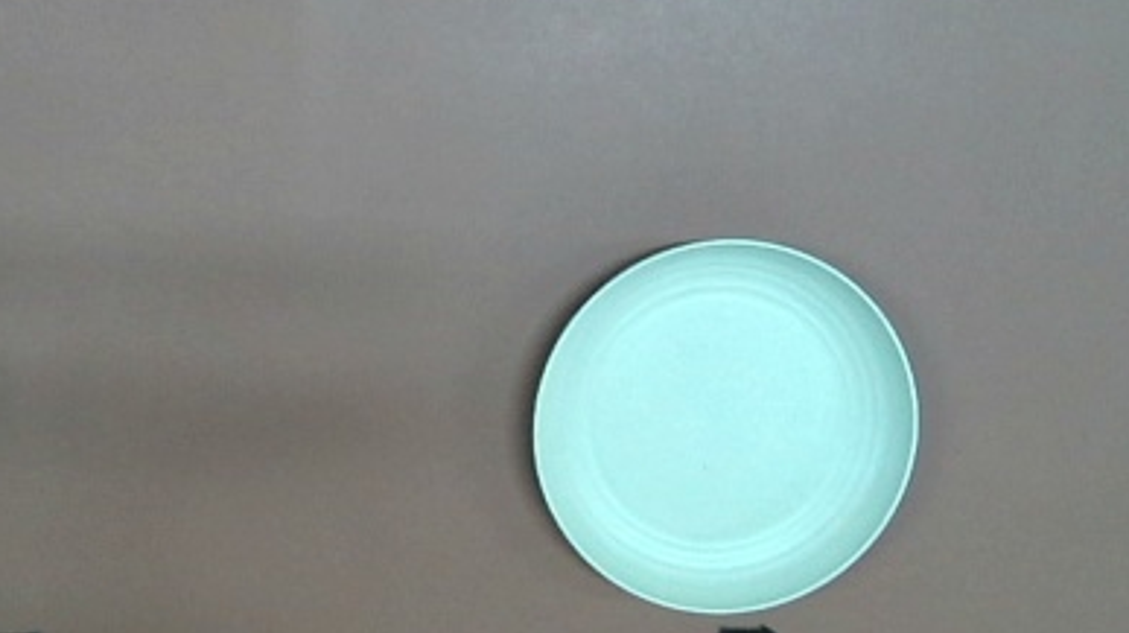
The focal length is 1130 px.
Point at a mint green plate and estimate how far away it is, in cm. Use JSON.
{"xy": [727, 398], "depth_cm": 66.8}
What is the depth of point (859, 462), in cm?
66.6
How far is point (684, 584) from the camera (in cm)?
67.3
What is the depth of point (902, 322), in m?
0.666
